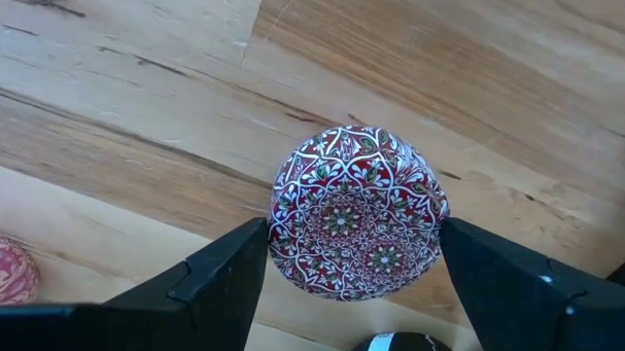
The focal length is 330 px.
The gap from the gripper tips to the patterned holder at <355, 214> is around 0.008 meters.
